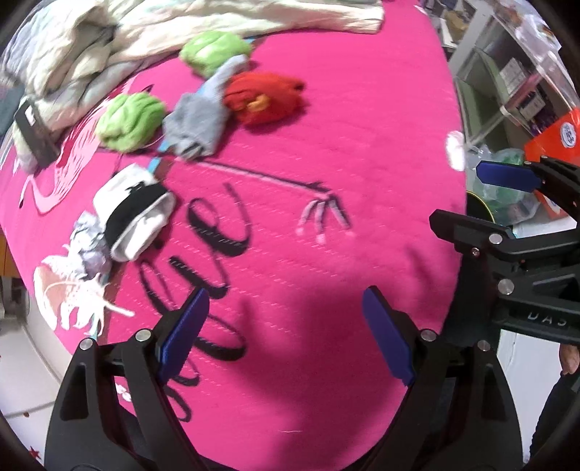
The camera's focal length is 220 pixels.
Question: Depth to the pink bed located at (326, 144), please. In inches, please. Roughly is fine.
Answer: 7 in

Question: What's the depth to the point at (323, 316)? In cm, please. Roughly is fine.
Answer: 16 cm

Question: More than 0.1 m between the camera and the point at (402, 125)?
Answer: yes

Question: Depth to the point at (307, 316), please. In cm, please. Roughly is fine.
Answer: 16 cm

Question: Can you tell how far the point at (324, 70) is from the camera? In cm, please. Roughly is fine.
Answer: 21 cm

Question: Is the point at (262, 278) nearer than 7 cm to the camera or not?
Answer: no

